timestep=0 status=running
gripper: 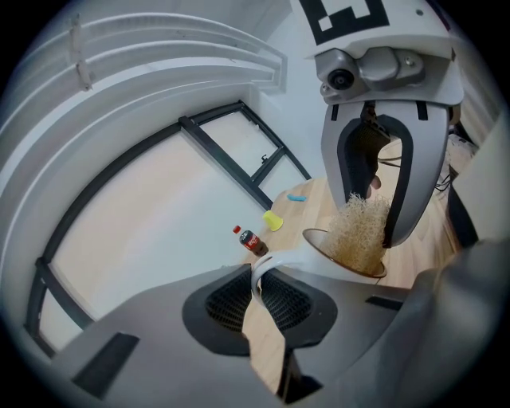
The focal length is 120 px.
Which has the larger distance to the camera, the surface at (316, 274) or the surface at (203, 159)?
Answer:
Ranking the surface at (316, 274) and the surface at (203, 159) by depth, the farther comes out as the surface at (203, 159).
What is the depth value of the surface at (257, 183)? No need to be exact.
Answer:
Relative to the camera, the surface at (257, 183) sits at a depth of 108 cm.
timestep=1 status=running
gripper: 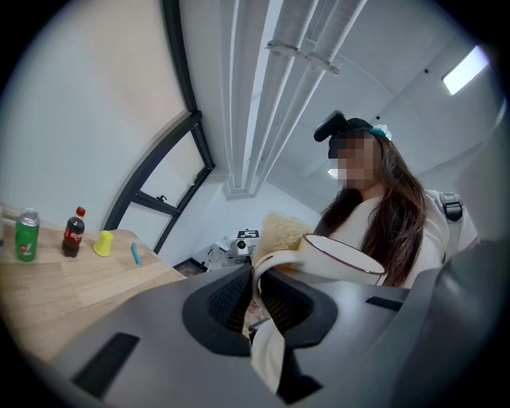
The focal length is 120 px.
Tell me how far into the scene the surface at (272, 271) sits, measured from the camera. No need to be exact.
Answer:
The camera sees the surface at (272, 271) at a depth of 9 cm.
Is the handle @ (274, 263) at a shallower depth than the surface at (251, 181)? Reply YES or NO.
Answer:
YES
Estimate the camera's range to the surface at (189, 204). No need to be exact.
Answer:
Along the camera's viewing axis, the surface at (189, 204) is 150 cm out.
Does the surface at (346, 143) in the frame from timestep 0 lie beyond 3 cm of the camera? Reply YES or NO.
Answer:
YES
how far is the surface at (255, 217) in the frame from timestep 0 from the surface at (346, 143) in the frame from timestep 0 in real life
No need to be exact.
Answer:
The distance separating the surface at (346, 143) in the frame from timestep 0 and the surface at (255, 217) in the frame from timestep 0 is roughly 101 cm.
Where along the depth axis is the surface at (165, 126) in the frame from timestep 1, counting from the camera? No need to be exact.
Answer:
The surface at (165, 126) in the frame from timestep 1 lies at roughly 73 cm from the camera.
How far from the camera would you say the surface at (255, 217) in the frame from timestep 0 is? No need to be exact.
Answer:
The photo places the surface at (255, 217) in the frame from timestep 0 at a depth of 107 cm.
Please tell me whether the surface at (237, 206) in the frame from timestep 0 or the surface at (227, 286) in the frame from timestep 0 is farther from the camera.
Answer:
Between the surface at (237, 206) in the frame from timestep 0 and the surface at (227, 286) in the frame from timestep 0, the greater distance from the camera belongs to the surface at (237, 206) in the frame from timestep 0.
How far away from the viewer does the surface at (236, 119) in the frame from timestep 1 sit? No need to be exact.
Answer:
The estimated depth of the surface at (236, 119) in the frame from timestep 1 from the camera is 102 cm.
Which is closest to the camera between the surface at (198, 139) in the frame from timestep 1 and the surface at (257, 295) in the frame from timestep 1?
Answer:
Of the surface at (198, 139) in the frame from timestep 1 and the surface at (257, 295) in the frame from timestep 1, the shallower in depth is the surface at (257, 295) in the frame from timestep 1.
